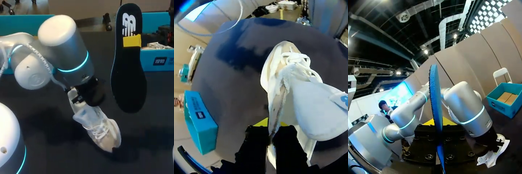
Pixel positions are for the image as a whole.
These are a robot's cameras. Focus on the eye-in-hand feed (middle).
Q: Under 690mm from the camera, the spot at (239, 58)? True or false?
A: true
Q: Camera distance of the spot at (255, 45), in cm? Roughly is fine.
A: 29cm
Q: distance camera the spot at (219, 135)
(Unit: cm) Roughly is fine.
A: 33cm
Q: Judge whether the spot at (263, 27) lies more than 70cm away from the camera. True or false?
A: false
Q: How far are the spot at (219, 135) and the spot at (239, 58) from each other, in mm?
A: 433mm
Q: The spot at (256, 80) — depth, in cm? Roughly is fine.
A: 27cm
